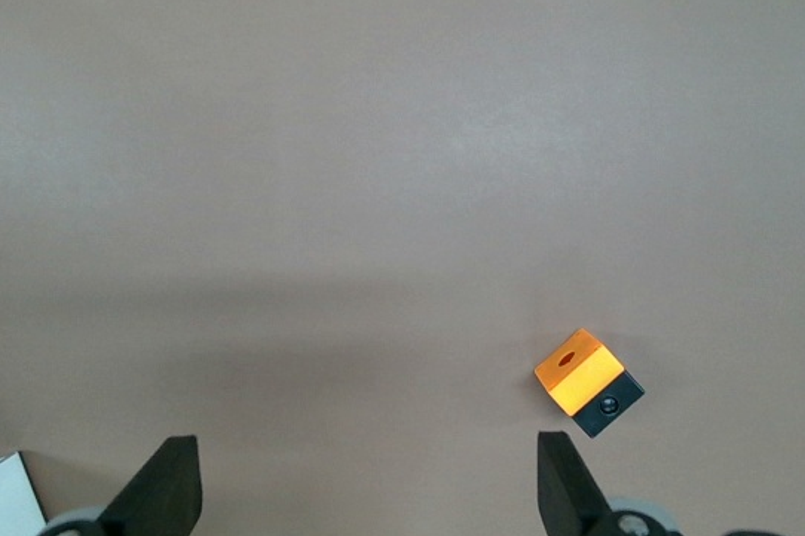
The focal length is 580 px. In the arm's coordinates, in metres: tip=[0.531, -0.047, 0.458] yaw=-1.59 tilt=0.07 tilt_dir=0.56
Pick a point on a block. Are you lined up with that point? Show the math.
Block: pixel (587, 380)
Going straight down, the gripper lands at: (410, 264)
Gap right in the picture ≈ 0.172 m
Gap up in the picture ≈ -0.107 m
Picture right, in the arm's axes = (cos(yaw), sin(yaw)) = (cos(-1.59), sin(-1.59)) = (-0.019, -1.000)
Picture up, in the arm's axes = (-sin(yaw), cos(yaw)) = (1.000, -0.019)
Move = gap right * picture right + gap up * picture up = 0.172 * (-0.019, -1.000) + (-0.107) * (1.000, -0.019) = (-0.110, -0.170) m
New position = tip + move = (0.531, -0.047) + (-0.110, -0.170) = (0.421, -0.217) m
Length of the move = sqrt((-0.110)^2 + (-0.170)^2) = 0.202 m
Lined up (within 0.02 m)? 0.202 >= 0.02, so no
